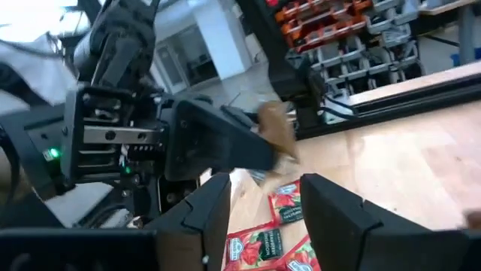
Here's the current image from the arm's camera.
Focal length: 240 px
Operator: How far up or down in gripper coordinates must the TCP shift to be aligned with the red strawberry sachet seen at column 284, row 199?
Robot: down 15.4 cm
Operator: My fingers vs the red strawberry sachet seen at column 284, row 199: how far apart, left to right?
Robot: right 5.1 cm
